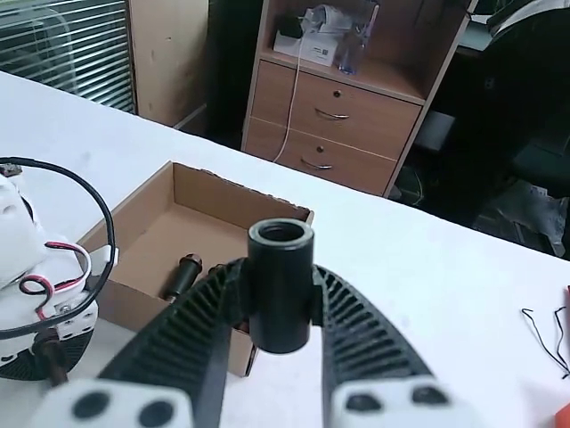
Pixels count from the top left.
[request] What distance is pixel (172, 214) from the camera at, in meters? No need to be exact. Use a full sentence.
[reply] Pixel (172, 214) lies at roughly 0.44 meters from the camera.
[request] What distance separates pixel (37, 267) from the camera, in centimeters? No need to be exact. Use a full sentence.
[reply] Pixel (37, 267) is at a depth of 19 centimeters.
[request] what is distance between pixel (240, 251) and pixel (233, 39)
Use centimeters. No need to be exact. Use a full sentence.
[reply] The straight-line distance between pixel (240, 251) and pixel (233, 39) is 211 centimeters.
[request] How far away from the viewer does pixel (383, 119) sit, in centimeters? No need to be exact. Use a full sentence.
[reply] Along the camera's viewing axis, pixel (383, 119) is 155 centimeters out.
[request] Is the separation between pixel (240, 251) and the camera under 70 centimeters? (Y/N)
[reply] Y
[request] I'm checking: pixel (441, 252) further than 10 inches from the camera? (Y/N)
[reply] Y
